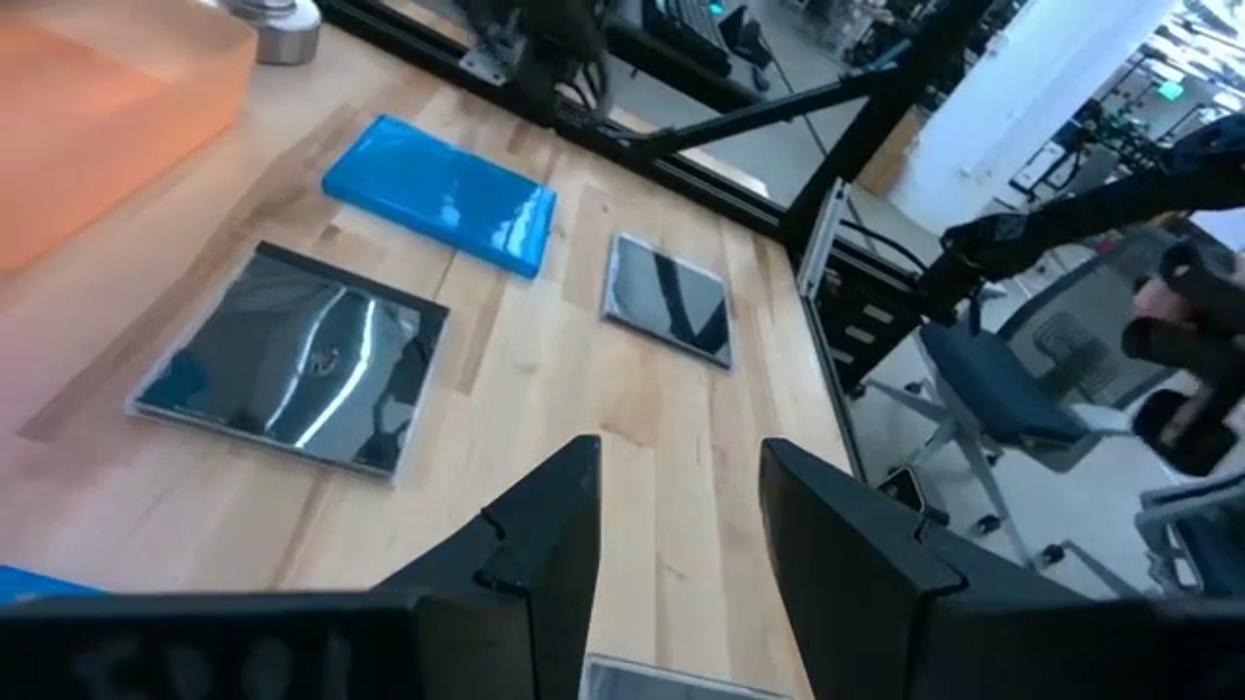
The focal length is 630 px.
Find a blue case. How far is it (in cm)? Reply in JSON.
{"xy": [403, 175], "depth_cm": 44.5}
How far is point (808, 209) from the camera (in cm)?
67.7
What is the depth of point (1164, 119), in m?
3.003
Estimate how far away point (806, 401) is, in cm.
47.0
